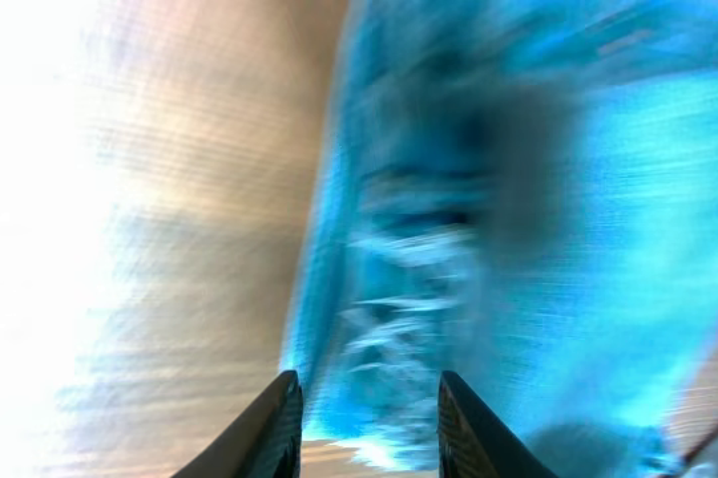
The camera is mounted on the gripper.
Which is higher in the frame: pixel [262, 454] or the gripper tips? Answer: the gripper tips
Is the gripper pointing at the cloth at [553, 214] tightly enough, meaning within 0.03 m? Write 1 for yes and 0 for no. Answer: 0
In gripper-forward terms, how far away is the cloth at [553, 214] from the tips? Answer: 0.105 m
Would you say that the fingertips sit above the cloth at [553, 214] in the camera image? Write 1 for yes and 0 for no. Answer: 0
